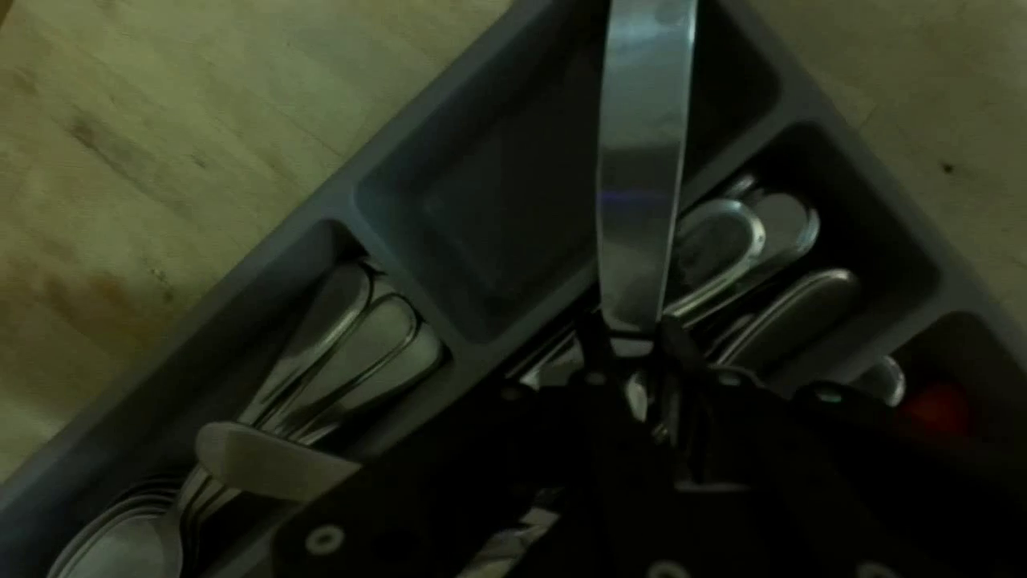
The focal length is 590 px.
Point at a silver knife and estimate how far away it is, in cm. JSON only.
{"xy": [644, 161], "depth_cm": 12.9}
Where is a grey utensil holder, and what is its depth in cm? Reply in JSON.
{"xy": [469, 364], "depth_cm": 17.4}
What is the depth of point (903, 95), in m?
0.193
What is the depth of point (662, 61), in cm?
12.1
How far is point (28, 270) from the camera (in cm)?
23.7
